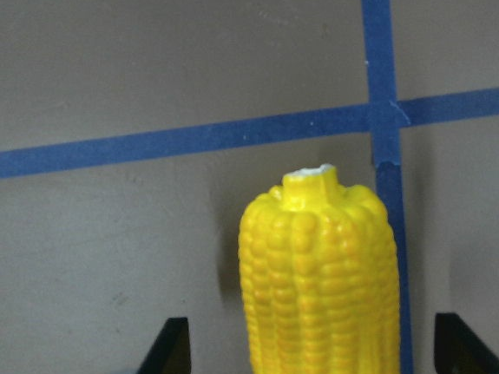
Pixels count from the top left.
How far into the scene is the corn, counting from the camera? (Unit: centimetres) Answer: 11.2 centimetres
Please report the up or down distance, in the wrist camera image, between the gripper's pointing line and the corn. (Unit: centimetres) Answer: 4.0 centimetres up
